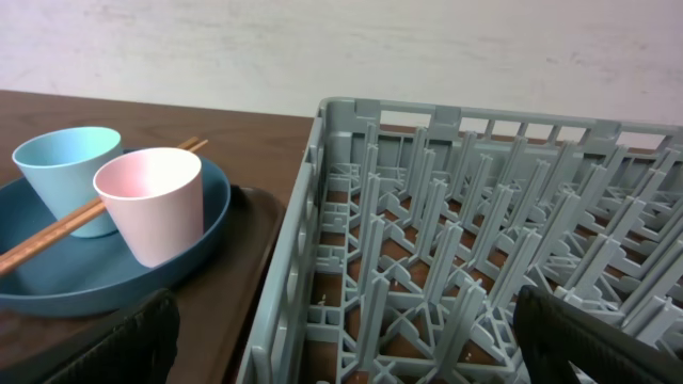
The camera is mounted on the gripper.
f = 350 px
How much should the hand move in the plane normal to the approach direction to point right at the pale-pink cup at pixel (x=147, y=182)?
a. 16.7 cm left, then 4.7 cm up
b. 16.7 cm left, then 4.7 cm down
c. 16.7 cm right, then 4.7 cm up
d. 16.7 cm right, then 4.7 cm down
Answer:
b. 16.7 cm left, then 4.7 cm down
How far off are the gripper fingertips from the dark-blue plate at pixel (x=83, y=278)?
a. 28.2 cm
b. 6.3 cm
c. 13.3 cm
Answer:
a. 28.2 cm
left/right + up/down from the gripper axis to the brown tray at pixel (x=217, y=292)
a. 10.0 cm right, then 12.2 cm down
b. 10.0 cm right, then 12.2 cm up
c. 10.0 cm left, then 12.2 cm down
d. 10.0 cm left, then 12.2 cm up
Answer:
c. 10.0 cm left, then 12.2 cm down
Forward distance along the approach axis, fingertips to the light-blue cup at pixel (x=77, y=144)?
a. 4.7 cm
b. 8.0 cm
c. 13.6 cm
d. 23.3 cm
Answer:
d. 23.3 cm
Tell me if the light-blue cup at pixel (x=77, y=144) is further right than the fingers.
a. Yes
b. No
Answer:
b. No
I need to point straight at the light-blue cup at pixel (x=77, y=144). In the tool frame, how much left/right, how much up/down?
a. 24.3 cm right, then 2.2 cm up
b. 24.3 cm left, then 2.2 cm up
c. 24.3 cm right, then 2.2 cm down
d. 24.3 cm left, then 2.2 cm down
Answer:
d. 24.3 cm left, then 2.2 cm down
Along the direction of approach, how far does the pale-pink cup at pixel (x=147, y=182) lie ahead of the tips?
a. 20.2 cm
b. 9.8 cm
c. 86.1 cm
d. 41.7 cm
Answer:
a. 20.2 cm
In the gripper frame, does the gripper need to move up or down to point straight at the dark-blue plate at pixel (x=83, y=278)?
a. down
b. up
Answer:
a. down
